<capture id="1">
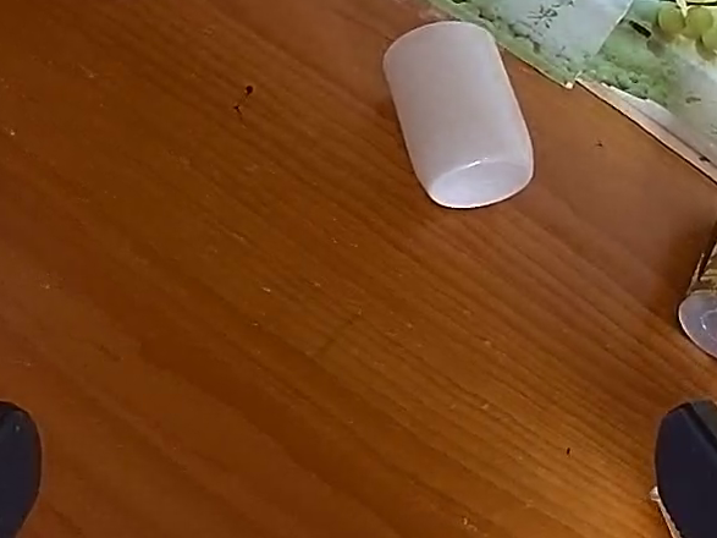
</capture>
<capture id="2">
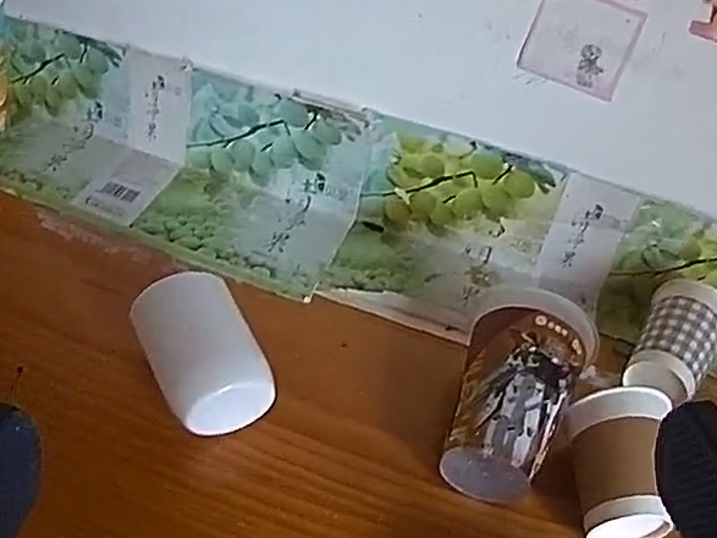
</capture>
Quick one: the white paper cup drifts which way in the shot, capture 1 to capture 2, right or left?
Left
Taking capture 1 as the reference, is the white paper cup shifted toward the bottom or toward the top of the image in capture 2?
Toward the bottom
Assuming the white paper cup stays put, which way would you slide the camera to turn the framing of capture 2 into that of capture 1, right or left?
Left
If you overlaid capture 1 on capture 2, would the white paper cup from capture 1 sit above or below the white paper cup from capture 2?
Above
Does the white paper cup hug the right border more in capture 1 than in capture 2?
Yes
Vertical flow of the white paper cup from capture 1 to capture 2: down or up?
Down
